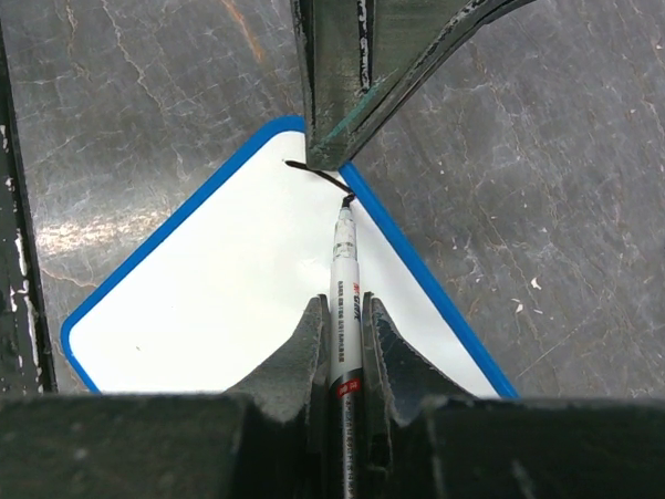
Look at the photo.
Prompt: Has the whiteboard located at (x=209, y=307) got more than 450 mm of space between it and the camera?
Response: no

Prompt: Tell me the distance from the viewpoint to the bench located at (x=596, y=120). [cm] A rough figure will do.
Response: 42

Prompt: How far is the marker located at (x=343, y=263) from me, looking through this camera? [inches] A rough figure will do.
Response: 6

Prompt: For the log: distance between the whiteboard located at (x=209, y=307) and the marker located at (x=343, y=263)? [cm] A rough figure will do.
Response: 10

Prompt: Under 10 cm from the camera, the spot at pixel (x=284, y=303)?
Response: no

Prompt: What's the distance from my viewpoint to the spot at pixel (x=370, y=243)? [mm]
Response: 194

